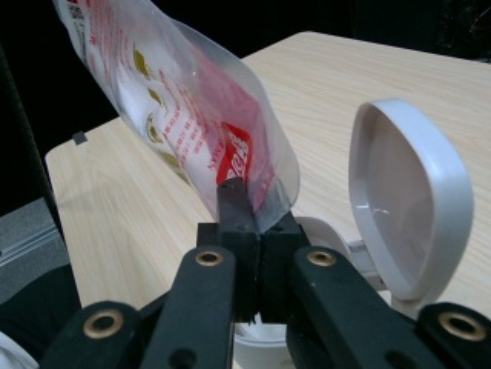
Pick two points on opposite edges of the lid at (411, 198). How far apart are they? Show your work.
Actual span: about 7.6 cm
Opposite edges: (368, 104), (449, 280)
Apparent span = sqrt((449 - 368)^2 + (280 - 104)^2) = 194 px
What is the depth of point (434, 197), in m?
0.104
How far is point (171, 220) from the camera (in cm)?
37.5
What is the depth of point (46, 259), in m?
1.243
